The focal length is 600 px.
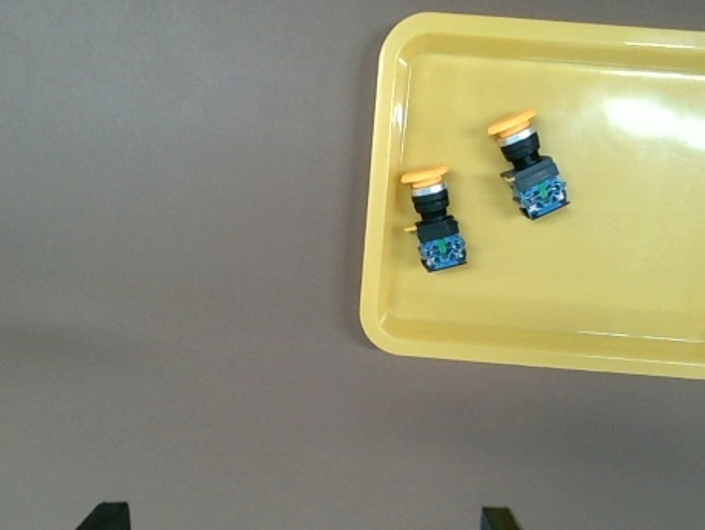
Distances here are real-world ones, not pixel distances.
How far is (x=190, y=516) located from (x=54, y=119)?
37.6 cm

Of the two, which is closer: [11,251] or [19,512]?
[11,251]

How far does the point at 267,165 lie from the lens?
1.633 feet

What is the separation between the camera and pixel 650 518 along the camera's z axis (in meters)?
0.53

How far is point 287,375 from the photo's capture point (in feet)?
1.73

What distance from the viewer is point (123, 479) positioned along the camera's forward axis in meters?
0.55

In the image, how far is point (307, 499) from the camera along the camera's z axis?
545 millimetres

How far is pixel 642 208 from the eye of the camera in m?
0.49

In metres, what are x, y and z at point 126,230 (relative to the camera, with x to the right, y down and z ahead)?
(-0.193, -0.029, 0.510)

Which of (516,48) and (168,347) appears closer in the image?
(516,48)

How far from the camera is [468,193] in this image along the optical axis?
495mm

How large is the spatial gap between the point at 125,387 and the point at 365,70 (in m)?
0.35

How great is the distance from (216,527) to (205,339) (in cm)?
18.7

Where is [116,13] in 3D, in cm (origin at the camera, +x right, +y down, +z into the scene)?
(-18.8, -19.9, 48.2)

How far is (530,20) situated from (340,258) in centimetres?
23.2

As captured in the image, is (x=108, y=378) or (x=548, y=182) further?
(x=108, y=378)

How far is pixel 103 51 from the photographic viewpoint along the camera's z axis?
1.599 ft

